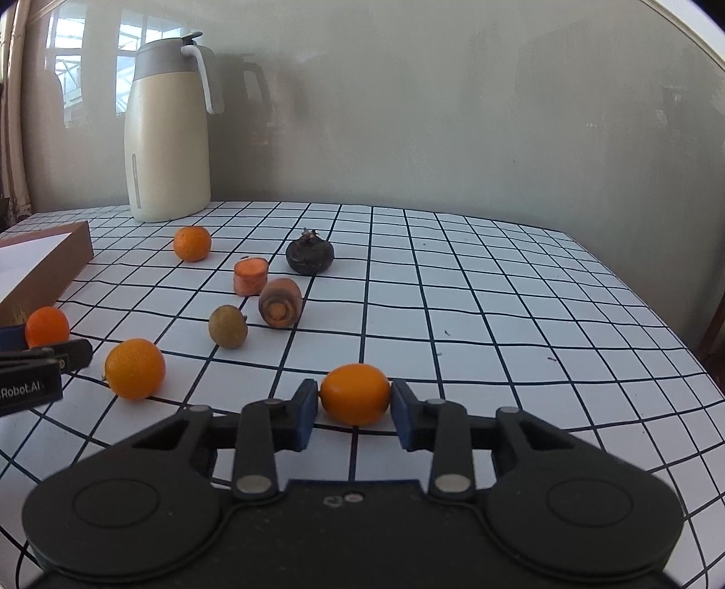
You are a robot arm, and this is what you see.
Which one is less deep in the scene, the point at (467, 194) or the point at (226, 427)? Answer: The point at (226, 427).
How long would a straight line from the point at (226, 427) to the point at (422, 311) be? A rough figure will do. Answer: Approx. 197 mm.
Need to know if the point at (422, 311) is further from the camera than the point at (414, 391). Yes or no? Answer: Yes.
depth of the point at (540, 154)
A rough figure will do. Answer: Approx. 456 mm.
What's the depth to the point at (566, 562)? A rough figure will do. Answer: Approx. 32 mm.
